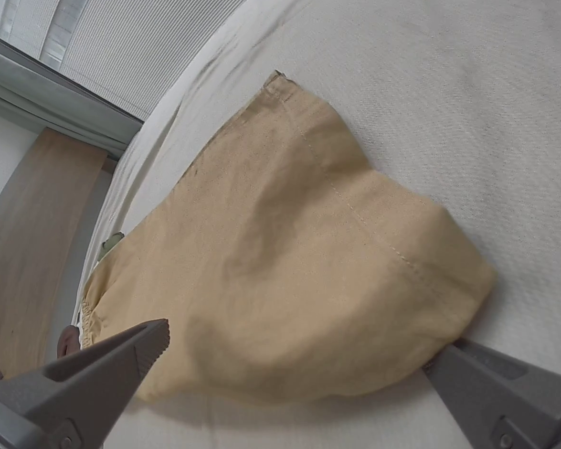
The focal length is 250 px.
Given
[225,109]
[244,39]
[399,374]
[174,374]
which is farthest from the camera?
[244,39]

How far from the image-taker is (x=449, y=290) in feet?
0.213

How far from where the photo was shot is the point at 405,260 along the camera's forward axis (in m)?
0.073

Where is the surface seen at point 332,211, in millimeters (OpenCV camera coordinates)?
(21, -5, 100)

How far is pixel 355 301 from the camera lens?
7.6 centimetres

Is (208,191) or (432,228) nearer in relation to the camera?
(432,228)

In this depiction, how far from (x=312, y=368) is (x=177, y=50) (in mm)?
1242

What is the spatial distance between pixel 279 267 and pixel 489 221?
0.085 metres

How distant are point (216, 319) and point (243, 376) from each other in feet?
0.092

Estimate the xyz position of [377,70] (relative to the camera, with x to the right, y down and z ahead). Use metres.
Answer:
(0.065, -0.101, 0.139)

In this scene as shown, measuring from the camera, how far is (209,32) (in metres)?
0.849

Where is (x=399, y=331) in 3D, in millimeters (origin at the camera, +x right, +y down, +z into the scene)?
(36, 34, 69)

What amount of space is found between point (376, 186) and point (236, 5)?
111.6 centimetres

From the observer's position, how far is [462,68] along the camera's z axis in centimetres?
9.6

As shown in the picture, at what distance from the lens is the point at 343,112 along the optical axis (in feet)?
0.491

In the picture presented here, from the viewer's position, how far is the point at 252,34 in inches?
14.62

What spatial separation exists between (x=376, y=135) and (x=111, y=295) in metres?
0.359

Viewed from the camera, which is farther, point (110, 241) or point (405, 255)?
point (110, 241)

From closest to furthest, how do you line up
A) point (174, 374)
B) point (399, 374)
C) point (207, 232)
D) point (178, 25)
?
1. point (399, 374)
2. point (174, 374)
3. point (207, 232)
4. point (178, 25)

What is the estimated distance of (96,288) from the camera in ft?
1.108

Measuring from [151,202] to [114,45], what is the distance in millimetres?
1015

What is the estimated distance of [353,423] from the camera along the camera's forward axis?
0.292ft

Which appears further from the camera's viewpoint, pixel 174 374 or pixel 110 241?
pixel 110 241
